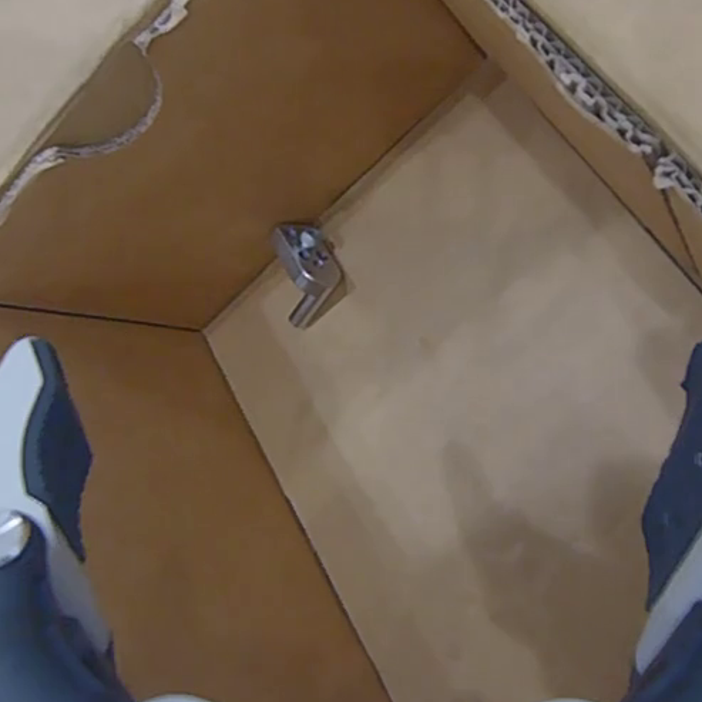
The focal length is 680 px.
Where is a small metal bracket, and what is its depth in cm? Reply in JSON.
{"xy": [304, 252], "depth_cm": 28.2}
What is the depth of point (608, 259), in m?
0.241
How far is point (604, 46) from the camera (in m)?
0.128
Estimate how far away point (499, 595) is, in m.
0.249
